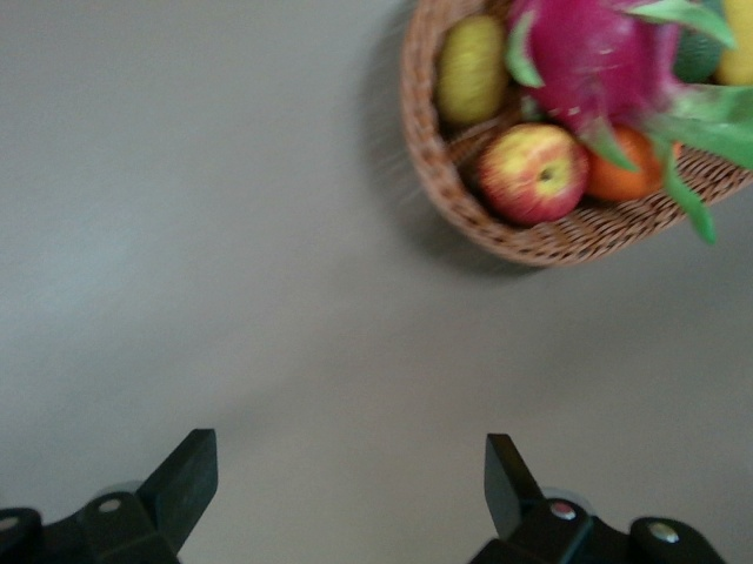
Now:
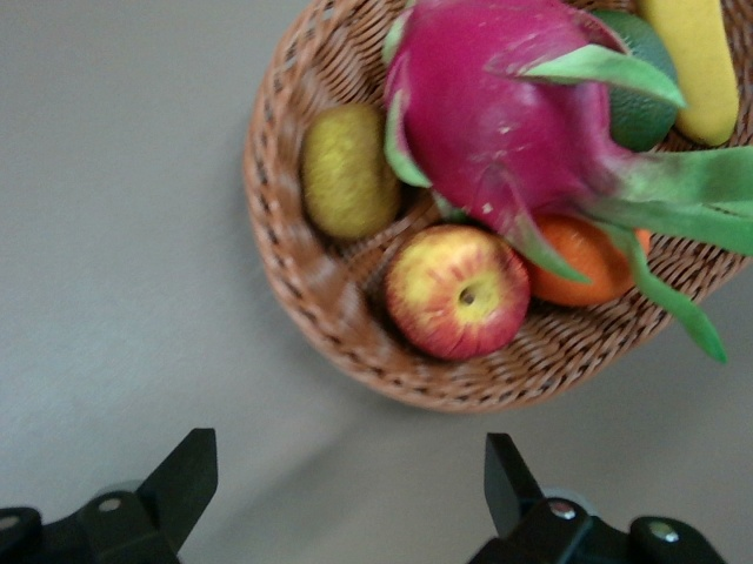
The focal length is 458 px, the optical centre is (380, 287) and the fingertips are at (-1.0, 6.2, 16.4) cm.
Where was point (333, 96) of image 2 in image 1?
[460, 10]
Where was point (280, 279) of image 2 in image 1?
[414, 142]
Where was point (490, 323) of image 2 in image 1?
[556, 198]
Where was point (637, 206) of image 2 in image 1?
[681, 122]
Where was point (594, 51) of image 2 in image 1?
[680, 2]
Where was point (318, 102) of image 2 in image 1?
[451, 13]
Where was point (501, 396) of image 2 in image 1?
[551, 255]
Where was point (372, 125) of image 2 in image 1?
[501, 35]
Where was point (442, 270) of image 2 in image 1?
[533, 152]
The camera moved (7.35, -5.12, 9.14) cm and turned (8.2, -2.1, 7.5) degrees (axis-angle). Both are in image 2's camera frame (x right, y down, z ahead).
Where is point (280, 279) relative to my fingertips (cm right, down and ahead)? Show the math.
Same point in image 1: (414, 142)
Lens distortion: small
Corrected for the turn = (414, 142) rotated by (-8.2, 2.1, -7.5) degrees = (415, 207)
Disparity in x = 415 − 280 = 135 px
Pixels from centre = 415 − 380 = 35 px
Depth = (focal length × move right − pixels from centre × move ahead) / disparity = (458 × 7.35 − 35 × 9.14) / 135 = (3366.3 − 319.9) / 135 = 3046.4 / 135 = 22.6 cm
Right of the camera = (x − centre x) × depth / focal length = (280 − 380) × 22.6 / 458 = -4.9 cm
Down from the camera = (y − centre y) × depth / focal length = (279 − 287) × 22.6 / 458 = -0.4 cm
Offset = (right, down, depth) − fingertips = (-4.9, -0.4, 22.6) − (-1.0, 6.2, 16.4) = (-3.9, -6.6, 6.2) cm
Between the fingers? no
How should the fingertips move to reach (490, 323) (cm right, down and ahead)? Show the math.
Same point in image 1: (556, 198)
Lens distortion: small
Corrected for the turn = (556, 198) rotated by (-8.2, 2.1, -7.5) degrees = (563, 241)
Disparity in y = 241 − 323 = -82 px
Pixels from centre = 241 − 287 = -46 px
Depth = (focal length × move down − pixels from centre × move ahead) / disparity = (458 × (-5.12) − (-46) × 9.14) / (-82) = (-2344.96 − (-420.44)) / (-82) = -1924.52 / (-82) = 23.5 cm
Right of the camera = (x − centre x) × depth / focal length = (490 − 380) × 23.5 / 458 = 5.6 cm
Down from the camera = (y − centre y) × depth / focal length = (323 − 287) × 23.5 / 458 = 1.8 cm
Offset = (right, down, depth) − fingertips = (5.6, 1.8, 23.5) − (-1.0, 6.2, 16.4) = (6.6, -4.4, 7.1) cm
Between the fingers? no
